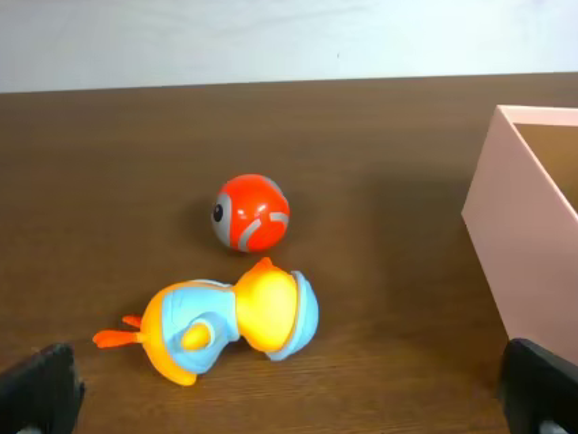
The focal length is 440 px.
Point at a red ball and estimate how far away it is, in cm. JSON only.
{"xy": [252, 208], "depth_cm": 31.0}
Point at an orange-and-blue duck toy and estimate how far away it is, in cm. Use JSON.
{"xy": [203, 312], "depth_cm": 23.7}
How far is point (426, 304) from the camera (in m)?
0.305
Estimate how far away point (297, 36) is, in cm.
58.5
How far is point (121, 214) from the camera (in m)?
0.382
